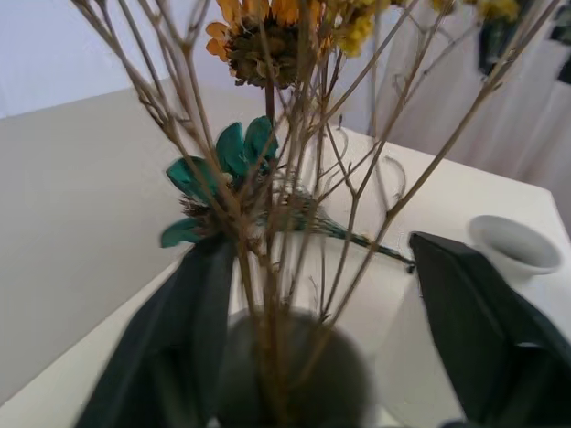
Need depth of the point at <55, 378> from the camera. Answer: ~24.5 centimetres
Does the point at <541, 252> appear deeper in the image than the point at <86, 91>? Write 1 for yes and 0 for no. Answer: 0
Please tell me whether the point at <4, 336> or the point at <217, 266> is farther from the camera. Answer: The point at <4, 336>
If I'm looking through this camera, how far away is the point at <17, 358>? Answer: ~25.2 centimetres
